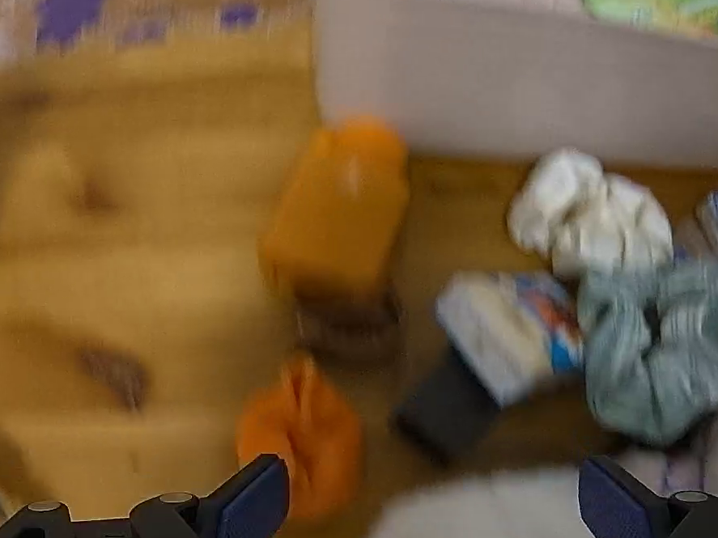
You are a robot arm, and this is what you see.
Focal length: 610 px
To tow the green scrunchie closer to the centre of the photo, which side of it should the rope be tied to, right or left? left
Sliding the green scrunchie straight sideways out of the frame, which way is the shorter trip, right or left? right
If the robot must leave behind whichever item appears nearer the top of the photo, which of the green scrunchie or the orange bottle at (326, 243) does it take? the green scrunchie
